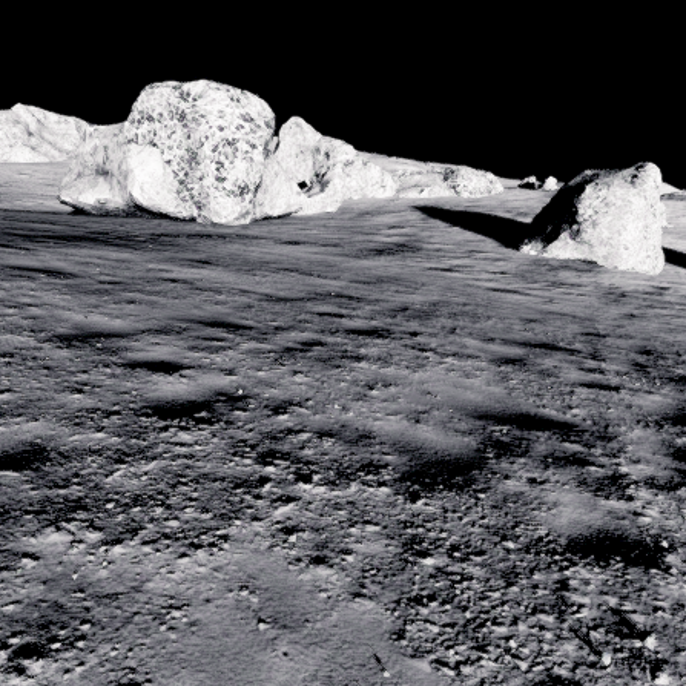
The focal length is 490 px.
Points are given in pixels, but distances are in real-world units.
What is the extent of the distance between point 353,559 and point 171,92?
26.3m

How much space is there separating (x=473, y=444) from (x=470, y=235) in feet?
82.3

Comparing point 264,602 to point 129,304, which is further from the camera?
point 129,304

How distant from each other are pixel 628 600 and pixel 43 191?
53.4 m

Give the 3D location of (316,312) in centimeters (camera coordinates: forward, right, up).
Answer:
(867, -48, 58)

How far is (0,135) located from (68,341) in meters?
69.6

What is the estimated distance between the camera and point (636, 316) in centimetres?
1424

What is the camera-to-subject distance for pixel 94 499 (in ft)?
9.44

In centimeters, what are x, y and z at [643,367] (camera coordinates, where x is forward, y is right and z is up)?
(884, 499, -34)

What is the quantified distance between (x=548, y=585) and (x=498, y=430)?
209cm

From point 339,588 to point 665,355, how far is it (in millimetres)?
9790

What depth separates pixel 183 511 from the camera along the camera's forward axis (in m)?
2.94

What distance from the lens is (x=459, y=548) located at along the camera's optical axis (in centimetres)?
315

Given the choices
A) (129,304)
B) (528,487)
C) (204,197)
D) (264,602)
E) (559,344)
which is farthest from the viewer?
(204,197)

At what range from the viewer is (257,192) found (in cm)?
2654

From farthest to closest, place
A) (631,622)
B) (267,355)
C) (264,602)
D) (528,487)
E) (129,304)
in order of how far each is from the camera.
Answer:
(129,304) > (267,355) > (528,487) > (631,622) > (264,602)

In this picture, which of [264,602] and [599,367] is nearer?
[264,602]

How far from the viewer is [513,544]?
10.9 feet

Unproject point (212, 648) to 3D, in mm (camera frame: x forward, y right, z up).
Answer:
(2172, -556, -1259)

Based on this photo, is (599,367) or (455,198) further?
(455,198)

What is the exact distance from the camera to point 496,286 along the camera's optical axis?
15974 millimetres

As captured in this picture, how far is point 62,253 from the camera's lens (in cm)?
1025

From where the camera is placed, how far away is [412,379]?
6.02 m
